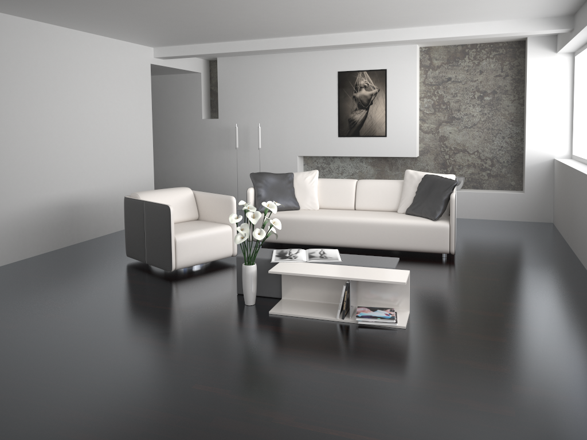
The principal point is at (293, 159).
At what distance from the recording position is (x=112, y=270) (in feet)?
15.7

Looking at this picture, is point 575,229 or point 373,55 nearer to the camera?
point 575,229

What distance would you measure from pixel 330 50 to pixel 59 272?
16.1 ft

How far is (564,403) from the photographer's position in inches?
96.0

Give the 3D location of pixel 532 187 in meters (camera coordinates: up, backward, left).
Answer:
(-0.38, -6.87, -3.25)

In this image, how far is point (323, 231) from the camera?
5.39m

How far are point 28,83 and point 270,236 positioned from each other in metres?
3.02

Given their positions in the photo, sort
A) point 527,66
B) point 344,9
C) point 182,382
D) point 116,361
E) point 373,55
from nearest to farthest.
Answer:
point 182,382, point 116,361, point 344,9, point 527,66, point 373,55

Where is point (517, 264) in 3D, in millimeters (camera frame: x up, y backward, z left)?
(-1007, -4839, -2152)

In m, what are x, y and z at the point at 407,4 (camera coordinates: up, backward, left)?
(1.49, -4.85, -1.10)

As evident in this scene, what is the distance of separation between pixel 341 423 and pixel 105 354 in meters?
1.53

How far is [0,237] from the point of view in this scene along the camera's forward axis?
4997 mm

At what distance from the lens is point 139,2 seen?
4.61 meters

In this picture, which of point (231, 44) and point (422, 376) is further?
point (231, 44)

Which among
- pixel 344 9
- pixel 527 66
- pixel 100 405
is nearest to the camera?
pixel 100 405

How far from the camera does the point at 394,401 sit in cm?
247

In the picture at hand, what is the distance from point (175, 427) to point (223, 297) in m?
1.74

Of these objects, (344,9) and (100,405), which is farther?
(344,9)

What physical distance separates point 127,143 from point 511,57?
545 cm

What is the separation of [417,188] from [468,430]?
346 centimetres

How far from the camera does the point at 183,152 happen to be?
8755 mm

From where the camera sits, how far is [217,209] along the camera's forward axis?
5155 millimetres

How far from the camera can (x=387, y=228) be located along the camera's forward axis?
5.17m
